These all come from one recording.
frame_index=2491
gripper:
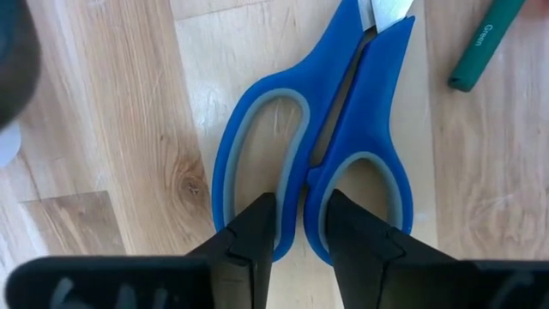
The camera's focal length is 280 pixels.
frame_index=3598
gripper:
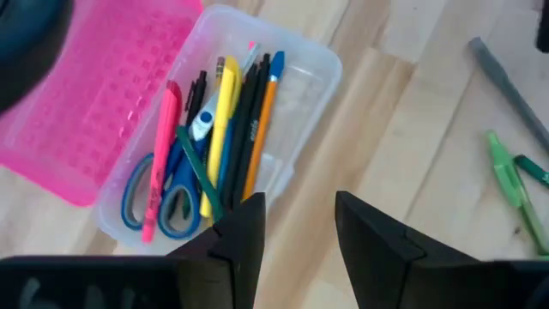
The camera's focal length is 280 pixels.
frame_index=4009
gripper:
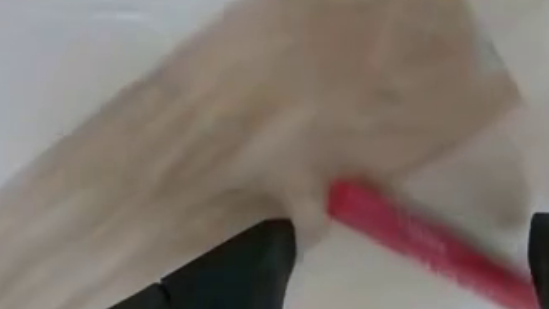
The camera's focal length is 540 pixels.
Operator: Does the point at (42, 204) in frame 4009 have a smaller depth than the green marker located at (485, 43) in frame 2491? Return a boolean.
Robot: False
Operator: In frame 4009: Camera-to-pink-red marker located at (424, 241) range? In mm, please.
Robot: 101
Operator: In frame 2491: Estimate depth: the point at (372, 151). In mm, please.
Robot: 92
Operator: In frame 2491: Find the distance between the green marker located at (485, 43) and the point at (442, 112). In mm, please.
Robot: 22
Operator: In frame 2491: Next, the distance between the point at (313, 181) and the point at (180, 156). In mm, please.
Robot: 48
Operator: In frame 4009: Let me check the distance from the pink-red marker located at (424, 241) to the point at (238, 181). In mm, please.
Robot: 37
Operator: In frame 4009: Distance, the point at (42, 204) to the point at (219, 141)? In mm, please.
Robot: 34
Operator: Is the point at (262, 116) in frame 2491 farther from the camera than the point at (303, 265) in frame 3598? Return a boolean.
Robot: False
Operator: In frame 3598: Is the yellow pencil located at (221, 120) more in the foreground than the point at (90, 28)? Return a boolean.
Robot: True
